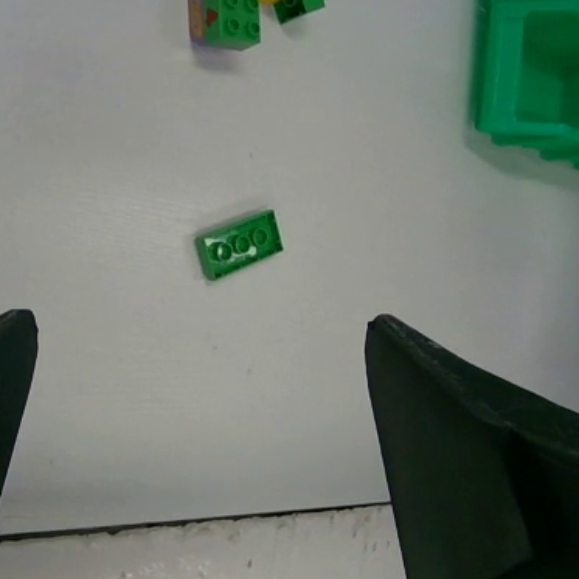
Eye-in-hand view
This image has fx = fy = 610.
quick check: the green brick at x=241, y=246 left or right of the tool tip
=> right
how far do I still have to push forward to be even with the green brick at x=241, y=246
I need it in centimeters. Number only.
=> 19
